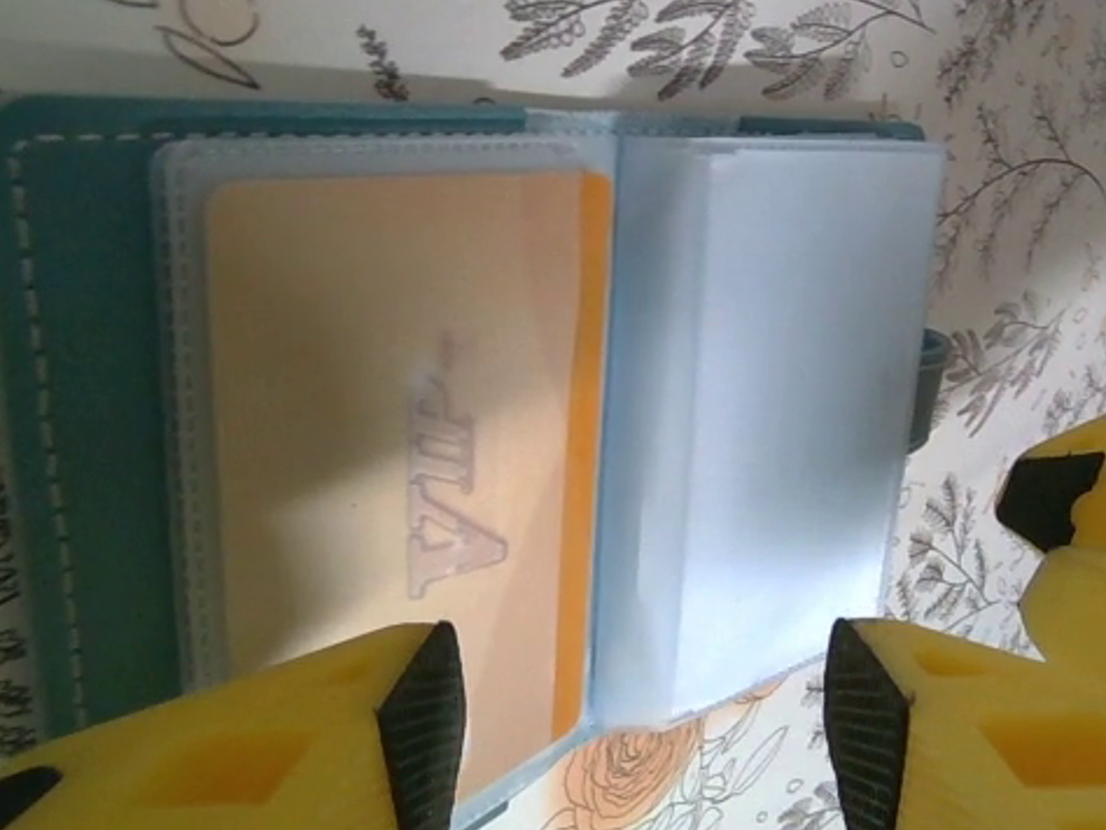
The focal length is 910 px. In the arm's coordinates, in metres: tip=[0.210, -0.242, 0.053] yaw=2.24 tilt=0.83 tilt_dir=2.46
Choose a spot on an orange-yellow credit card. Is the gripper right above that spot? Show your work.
Orange-yellow credit card: pixel (400, 444)
Going straight down, the gripper lands at: (464, 555)
Offset right in the image: about -0.009 m
Offset up in the image: about 0.018 m
Image right, in the arm's axes = (cos(yaw), sin(yaw)) = (cos(2.24), sin(2.24)) = (-0.620, 0.784)
Image up, in the arm's axes = (-sin(yaw), cos(yaw)) = (-0.784, -0.620)
Move = offset right * image right + offset up * image up = -0.009 * (-0.620, 0.784) + 0.018 * (-0.784, -0.620) = (-0.009, -0.018) m
New position = tip + move = (0.210, -0.242) + (-0.009, -0.018) = (0.201, -0.260) m
Length of the move = sqrt((-0.009)^2 + (-0.018)^2) = 0.02012 m
Lined up (within 0.02 m)? 0.02012 >= 0.02, so no
